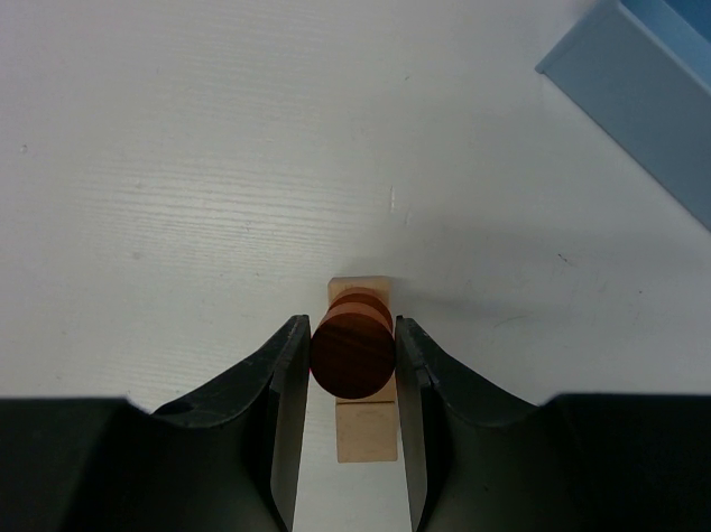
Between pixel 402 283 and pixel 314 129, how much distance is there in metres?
0.096

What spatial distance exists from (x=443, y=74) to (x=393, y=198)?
0.235 ft

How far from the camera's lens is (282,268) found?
241 millimetres

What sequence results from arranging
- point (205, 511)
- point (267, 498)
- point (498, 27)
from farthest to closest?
point (498, 27)
point (267, 498)
point (205, 511)

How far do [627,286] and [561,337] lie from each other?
0.046m

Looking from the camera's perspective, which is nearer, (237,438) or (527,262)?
(237,438)

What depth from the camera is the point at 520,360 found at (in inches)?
9.59

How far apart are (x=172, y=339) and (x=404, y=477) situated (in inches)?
5.92

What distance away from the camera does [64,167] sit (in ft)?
0.779

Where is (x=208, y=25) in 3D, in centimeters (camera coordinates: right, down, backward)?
(-7.9, -12.9, -23.4)

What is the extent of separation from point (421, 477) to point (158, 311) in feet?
0.638

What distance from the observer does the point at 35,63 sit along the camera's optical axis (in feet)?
0.770

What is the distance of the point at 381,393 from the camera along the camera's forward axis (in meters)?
0.214

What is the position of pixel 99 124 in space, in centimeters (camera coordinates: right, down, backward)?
(-13.9, -7.7, -23.6)

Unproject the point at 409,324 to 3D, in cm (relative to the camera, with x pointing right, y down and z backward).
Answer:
(1.6, 1.7, -13.1)

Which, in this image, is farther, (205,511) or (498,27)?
(498,27)

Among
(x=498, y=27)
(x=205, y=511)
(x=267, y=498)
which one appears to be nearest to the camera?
(x=205, y=511)

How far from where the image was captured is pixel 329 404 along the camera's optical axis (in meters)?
0.245

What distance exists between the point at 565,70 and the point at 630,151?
0.191 ft

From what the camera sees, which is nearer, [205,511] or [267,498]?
[205,511]

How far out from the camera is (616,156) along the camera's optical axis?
23.8 centimetres

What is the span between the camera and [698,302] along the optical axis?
0.242 metres

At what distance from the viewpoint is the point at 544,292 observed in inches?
9.52
